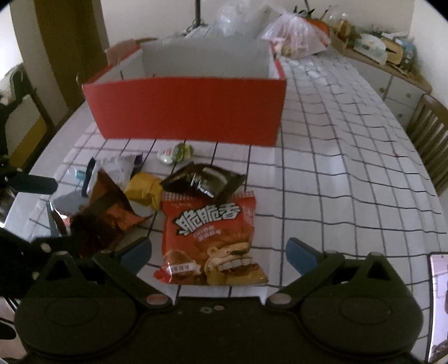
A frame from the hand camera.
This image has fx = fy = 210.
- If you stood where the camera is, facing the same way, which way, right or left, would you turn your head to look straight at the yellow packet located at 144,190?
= left
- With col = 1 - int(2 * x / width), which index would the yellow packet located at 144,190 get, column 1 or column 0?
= column 1
